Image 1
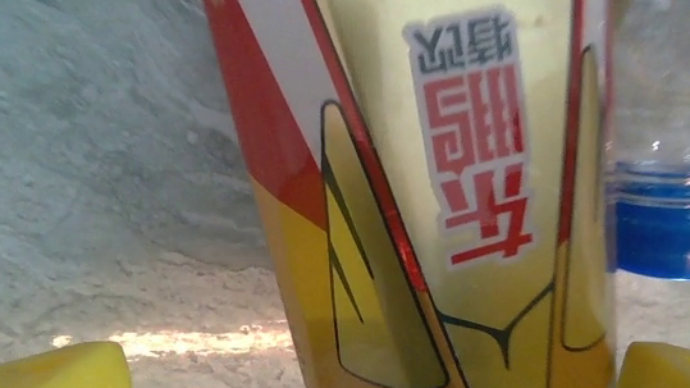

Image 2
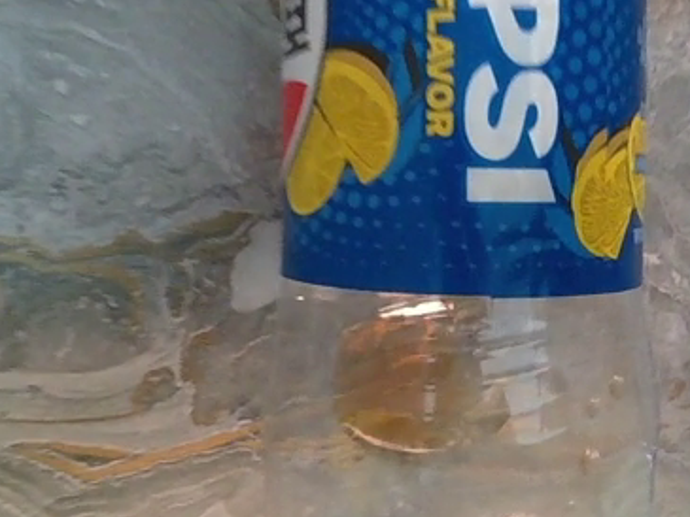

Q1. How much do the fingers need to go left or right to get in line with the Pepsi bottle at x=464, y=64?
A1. 15 mm right.

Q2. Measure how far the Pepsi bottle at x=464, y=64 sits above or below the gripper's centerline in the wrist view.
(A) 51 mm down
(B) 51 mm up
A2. (B) 51 mm up

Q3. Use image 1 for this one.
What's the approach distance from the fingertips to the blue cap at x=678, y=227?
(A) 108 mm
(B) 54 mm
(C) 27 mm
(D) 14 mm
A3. (C) 27 mm

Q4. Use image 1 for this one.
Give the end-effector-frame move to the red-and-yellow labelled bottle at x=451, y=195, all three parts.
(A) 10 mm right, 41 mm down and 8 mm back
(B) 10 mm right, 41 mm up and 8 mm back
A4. (B) 10 mm right, 41 mm up and 8 mm back

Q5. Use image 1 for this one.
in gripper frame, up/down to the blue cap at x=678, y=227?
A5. 15 mm up.

